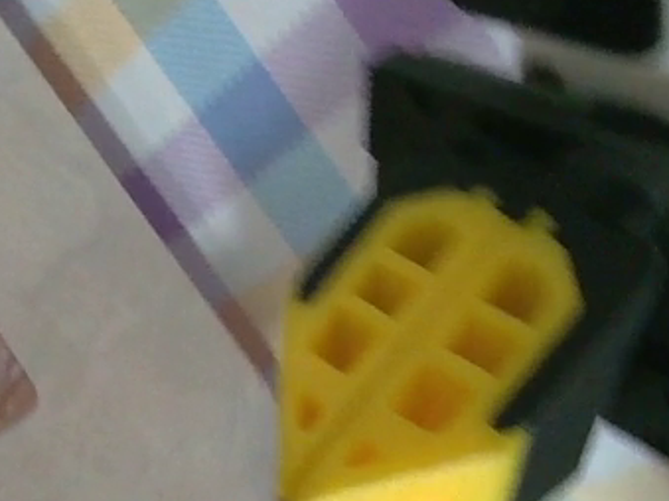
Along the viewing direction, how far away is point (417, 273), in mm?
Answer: 142
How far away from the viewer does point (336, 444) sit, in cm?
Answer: 12.9
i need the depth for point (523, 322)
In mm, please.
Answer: 139
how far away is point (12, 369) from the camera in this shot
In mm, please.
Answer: 414
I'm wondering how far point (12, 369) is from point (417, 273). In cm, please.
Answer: 34.0
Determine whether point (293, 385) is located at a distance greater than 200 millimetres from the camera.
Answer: no
